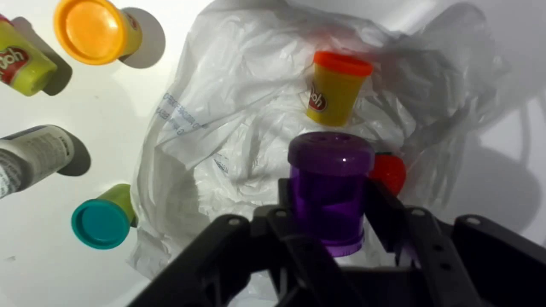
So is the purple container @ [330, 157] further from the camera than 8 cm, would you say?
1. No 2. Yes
2
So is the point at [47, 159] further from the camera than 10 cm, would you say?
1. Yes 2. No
1
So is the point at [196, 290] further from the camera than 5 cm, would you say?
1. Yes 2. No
1
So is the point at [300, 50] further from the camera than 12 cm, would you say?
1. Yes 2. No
1
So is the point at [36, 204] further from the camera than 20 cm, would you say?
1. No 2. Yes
2
